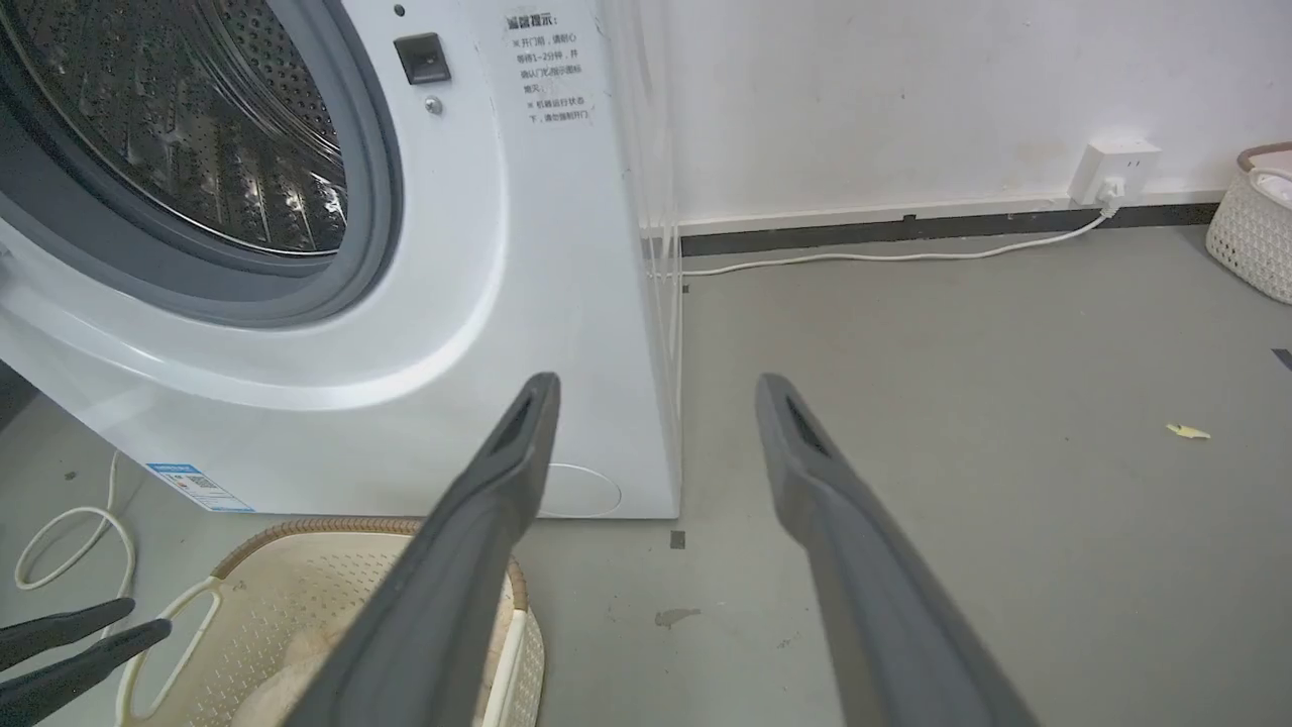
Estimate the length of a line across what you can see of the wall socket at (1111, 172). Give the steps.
Actual size ~ 11.2 cm
Edges: (1076, 172), (1152, 172)
Size in the image = 1152 - 1076 = 76 px
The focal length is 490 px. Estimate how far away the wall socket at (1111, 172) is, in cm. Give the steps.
Depth = focal length * actual size / size in the image = 490 * 11.2 / 76 = 72.2 cm
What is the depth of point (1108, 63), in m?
0.646
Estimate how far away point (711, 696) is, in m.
0.445
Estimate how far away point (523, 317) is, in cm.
33.6
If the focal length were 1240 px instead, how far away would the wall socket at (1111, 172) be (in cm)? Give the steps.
Depth = focal length * actual size / size in the image = 1240 * 11.2 / 76 = 182.7 cm
